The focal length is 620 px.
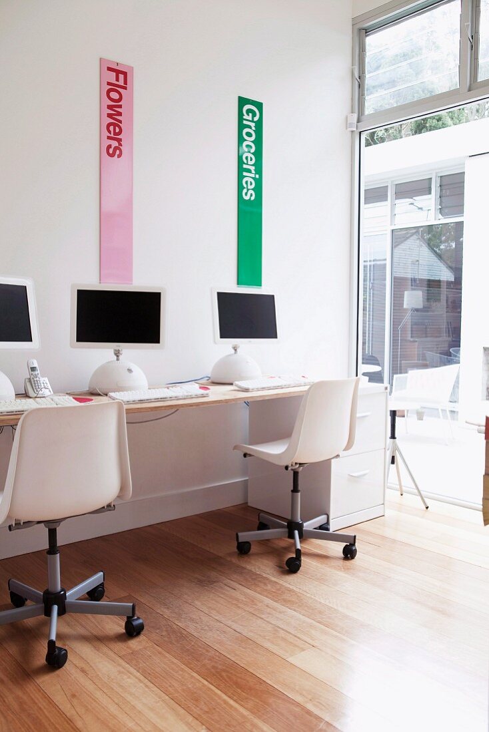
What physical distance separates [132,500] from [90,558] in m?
0.49

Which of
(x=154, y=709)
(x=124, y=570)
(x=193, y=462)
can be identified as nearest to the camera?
(x=154, y=709)

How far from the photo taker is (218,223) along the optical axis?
12.2 ft

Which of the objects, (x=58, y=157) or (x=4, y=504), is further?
(x=58, y=157)

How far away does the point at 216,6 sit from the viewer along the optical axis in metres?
3.61

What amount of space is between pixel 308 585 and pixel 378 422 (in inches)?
47.2

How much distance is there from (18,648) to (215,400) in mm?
1239

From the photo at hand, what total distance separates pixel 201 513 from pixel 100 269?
1.56 m

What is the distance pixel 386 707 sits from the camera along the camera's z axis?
74.1 inches

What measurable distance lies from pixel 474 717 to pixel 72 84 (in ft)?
10.3

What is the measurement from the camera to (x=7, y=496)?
202 cm

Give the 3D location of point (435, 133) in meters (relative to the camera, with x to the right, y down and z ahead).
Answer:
(1.25, -1.52, 4.04)

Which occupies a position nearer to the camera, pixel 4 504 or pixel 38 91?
pixel 4 504

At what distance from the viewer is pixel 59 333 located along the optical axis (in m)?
3.11

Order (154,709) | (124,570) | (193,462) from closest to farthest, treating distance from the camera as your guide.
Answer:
1. (154,709)
2. (124,570)
3. (193,462)

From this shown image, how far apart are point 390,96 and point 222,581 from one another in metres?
3.37

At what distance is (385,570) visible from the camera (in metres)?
2.90

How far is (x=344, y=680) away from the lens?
6.63ft

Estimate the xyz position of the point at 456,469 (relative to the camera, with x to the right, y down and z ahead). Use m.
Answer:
(1.39, 0.68, 4.07)

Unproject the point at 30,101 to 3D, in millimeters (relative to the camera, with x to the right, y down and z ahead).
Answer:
(-1012, -1251, 2928)

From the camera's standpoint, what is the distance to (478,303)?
388 centimetres

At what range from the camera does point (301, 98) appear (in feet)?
13.5

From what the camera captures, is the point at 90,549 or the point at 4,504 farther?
the point at 90,549
